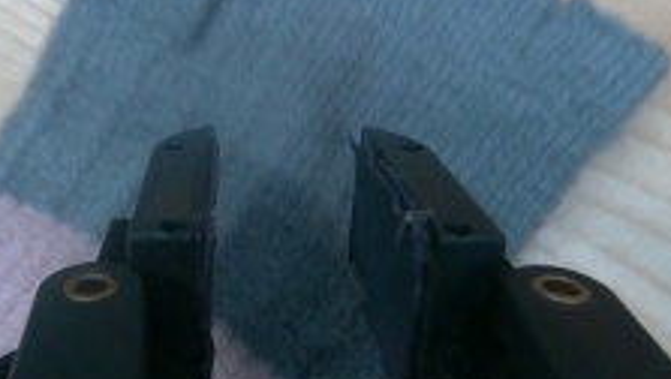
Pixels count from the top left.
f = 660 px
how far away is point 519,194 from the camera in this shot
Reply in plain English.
Looking through the camera, point 519,194 is about 12.7 cm away.
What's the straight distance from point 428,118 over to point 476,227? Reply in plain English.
distance from point 428,118 to point 476,227 is roughly 4.6 cm
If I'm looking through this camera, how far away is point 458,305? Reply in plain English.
Along the camera's viewing axis, point 458,305 is 7.6 cm out.
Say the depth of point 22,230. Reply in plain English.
Point 22,230 lies at roughly 12.3 cm from the camera.
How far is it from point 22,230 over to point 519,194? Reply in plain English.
A straight line from point 22,230 to point 519,194 would be 9.6 cm long.
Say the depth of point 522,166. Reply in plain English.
Looking through the camera, point 522,166 is about 12.6 cm away.
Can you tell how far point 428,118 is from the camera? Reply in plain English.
In this image, the depth of point 428,118 is roughly 12.0 cm.
